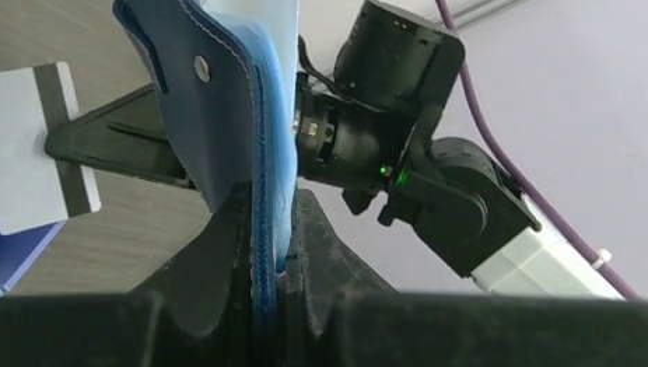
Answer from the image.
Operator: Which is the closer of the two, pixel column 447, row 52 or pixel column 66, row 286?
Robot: Pixel column 447, row 52
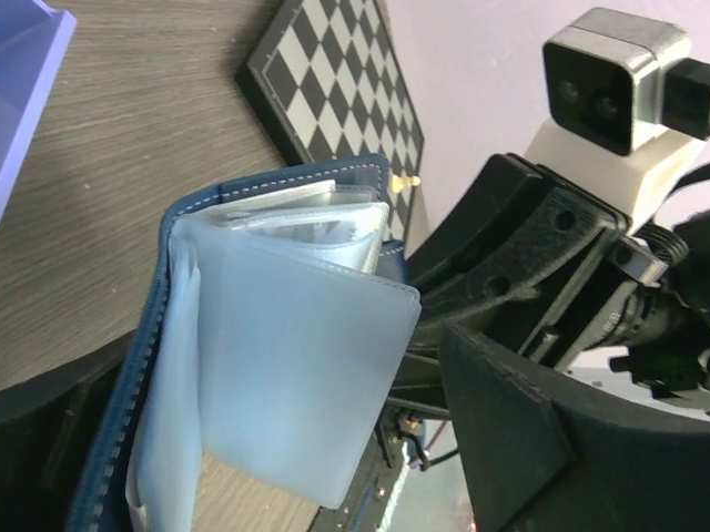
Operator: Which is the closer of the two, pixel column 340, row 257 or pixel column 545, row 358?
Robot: Pixel column 340, row 257
